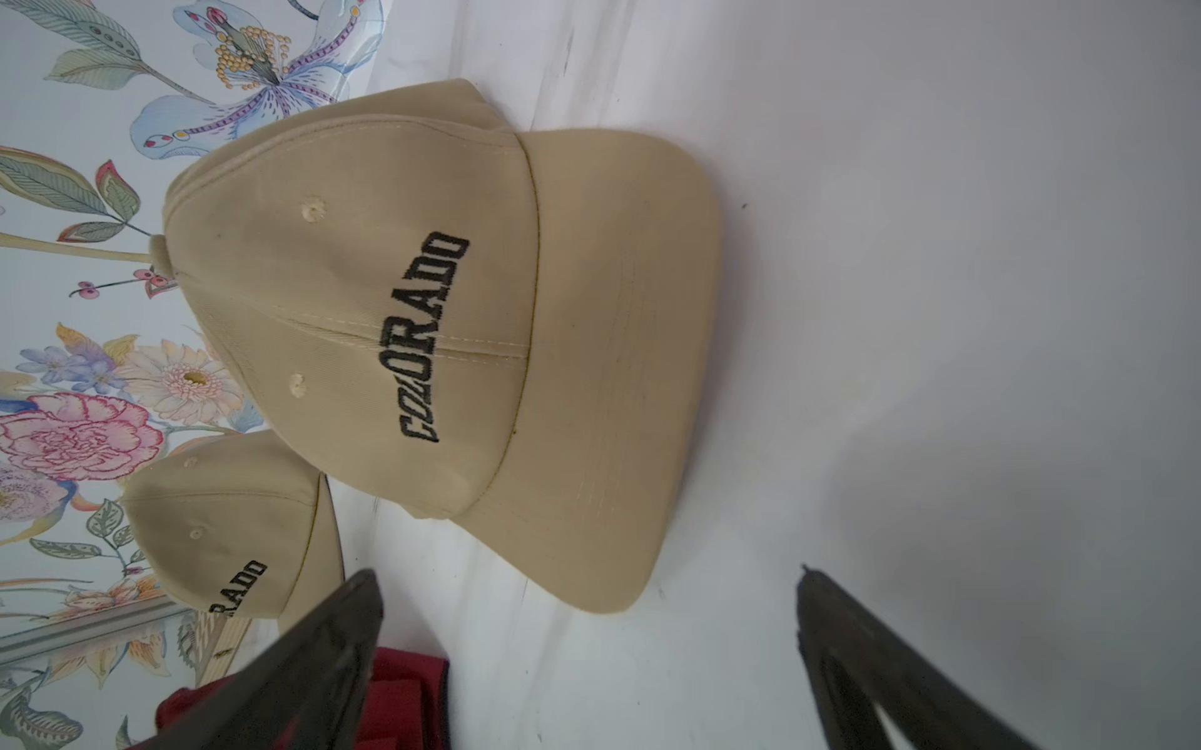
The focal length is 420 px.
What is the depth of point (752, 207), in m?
0.123
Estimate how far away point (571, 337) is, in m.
0.148
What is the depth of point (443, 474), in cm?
18.3
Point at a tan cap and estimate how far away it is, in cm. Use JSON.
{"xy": [448, 285], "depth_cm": 15.2}
